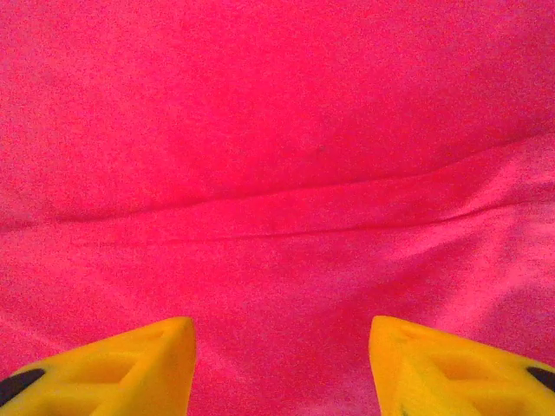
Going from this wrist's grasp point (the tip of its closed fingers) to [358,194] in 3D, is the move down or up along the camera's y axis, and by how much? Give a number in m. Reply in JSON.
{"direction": "up", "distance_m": 0.040}

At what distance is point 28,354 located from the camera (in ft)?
0.66

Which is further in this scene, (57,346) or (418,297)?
(57,346)

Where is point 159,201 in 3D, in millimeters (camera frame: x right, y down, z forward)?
(-62, -2, 172)

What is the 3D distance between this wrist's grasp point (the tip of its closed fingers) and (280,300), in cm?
6.3

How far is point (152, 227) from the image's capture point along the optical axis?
17.4cm

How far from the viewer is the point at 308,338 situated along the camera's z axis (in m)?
0.15

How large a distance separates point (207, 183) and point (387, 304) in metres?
0.10

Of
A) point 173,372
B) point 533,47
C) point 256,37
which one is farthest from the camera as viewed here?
point 256,37

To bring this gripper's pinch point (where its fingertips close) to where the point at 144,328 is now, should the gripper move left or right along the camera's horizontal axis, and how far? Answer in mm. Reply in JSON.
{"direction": "left", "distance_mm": 34}

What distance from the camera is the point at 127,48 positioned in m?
0.17

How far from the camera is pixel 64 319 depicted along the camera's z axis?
0.630 ft

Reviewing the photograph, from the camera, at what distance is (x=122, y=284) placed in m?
0.18

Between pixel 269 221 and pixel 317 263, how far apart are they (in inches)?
1.14

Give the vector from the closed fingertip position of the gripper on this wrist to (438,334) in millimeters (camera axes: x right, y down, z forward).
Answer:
(36, -5, -15)

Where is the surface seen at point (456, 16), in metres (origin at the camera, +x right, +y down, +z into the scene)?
(0.068, -0.073, 0.129)

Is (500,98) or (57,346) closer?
(500,98)

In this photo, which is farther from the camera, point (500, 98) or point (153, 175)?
point (153, 175)

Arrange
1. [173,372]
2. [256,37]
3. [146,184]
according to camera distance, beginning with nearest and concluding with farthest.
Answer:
[173,372] → [256,37] → [146,184]

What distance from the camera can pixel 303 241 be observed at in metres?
0.15

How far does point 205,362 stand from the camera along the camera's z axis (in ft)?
0.55

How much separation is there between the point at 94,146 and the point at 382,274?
0.16 meters

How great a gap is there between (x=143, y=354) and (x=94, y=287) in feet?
0.46

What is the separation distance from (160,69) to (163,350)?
0.14 metres

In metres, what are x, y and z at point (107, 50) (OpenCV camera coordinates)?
(-0.093, -0.082, 0.179)

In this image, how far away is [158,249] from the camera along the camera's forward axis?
0.568 feet

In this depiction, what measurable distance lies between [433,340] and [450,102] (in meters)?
0.10
